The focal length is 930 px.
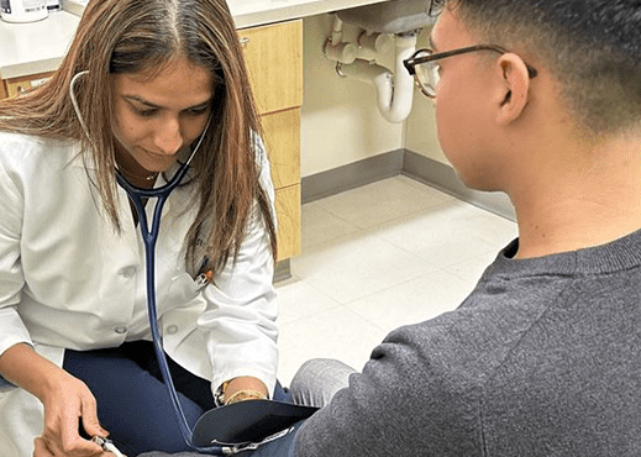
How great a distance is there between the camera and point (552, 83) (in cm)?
77

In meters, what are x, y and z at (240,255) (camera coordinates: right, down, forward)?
(-0.13, 0.04, 1.50)

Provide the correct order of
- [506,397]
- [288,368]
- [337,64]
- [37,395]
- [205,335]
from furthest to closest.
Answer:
[337,64]
[288,368]
[205,335]
[37,395]
[506,397]

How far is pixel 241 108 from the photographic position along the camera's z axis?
1296 millimetres

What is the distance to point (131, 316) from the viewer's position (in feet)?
4.66

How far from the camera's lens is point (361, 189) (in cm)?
349

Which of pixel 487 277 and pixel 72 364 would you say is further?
pixel 72 364

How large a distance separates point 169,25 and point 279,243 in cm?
158

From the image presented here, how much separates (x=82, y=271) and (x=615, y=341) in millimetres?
862

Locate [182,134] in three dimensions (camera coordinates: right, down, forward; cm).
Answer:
(-19, -13, 128)

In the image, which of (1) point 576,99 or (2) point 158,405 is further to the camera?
(2) point 158,405

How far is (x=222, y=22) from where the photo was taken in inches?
49.0

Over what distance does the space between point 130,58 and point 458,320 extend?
643mm

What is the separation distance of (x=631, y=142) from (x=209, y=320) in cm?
82

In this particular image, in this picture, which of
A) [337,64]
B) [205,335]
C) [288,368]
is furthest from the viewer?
[337,64]

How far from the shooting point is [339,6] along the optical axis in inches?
100

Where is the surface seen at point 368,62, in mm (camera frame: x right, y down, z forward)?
(161, -555, 3097)

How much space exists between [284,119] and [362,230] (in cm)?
67

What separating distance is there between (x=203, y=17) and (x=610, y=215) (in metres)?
0.64

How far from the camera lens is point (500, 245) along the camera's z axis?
302 centimetres

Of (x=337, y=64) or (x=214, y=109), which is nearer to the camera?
(x=214, y=109)

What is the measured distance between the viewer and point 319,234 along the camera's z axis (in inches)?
123

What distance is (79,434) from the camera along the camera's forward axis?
1.22 meters
